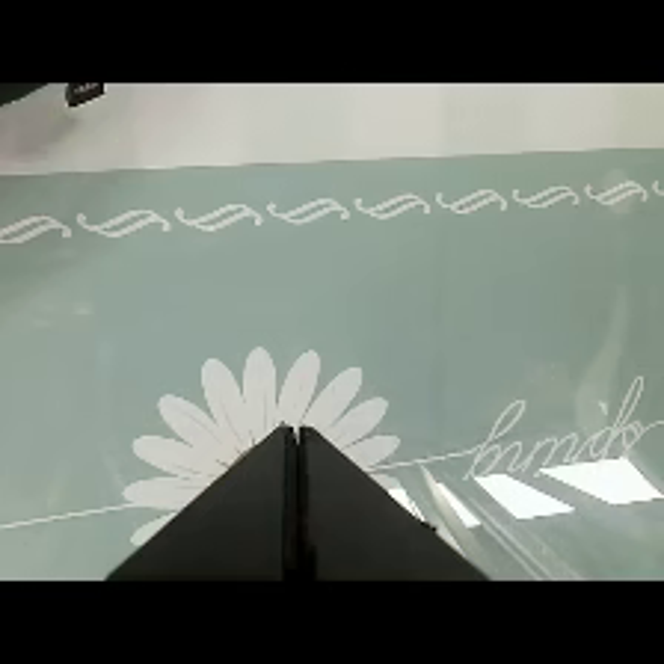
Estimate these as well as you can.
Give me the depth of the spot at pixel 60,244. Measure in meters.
I'd estimate 0.259 meters.
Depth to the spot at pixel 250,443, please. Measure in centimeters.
Around 30.0 centimeters.
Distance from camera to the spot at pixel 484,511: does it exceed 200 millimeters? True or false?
True
